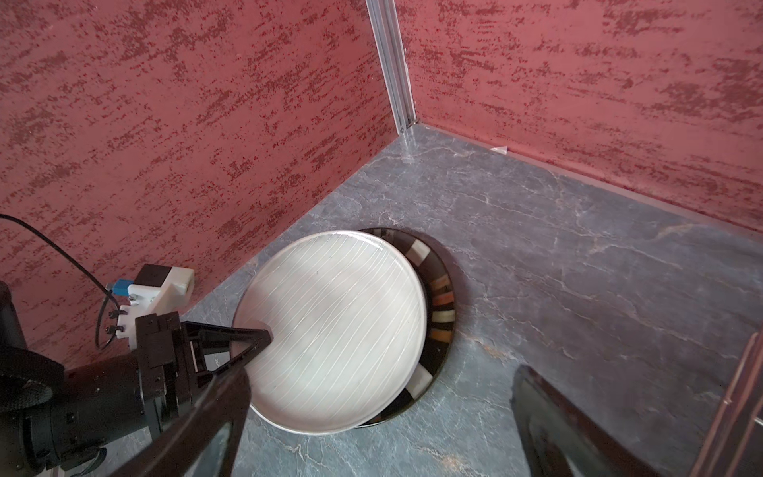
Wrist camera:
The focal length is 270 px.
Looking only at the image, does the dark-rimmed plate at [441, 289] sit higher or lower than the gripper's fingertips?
higher
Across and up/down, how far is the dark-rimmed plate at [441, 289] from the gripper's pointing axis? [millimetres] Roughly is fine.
77 right and 105 down
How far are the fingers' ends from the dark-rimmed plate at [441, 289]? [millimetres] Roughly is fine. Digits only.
225
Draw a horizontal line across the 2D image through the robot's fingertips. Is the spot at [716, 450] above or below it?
below
